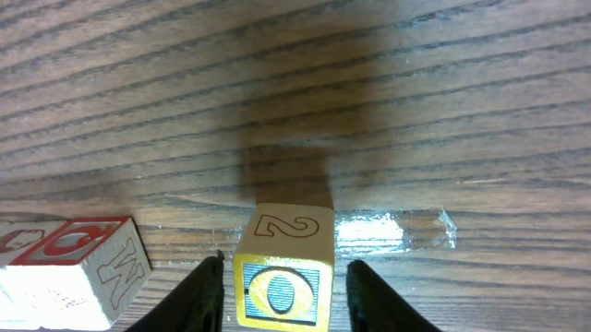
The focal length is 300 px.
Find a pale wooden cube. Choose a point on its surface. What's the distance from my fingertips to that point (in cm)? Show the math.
Where the fingertips would meet: at (292, 274), depth ≈ 9.5 cm
Pale wooden cube: at (283, 254), depth ≈ 8.8 cm
Ahead = object depth - fingertip depth = 8.8 - 9.5 = -0.7 cm
Right of the fingertips ≈ -0.2 cm
Down from the fingertips ≈ -0.9 cm
Distance = √(ahead² + right² + down²) = √((-0.7)² + (-0.2)² + (-0.9)²) = 1.2 cm
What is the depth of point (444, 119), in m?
0.094
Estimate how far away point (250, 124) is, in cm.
10.3
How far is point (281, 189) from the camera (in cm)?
11.1
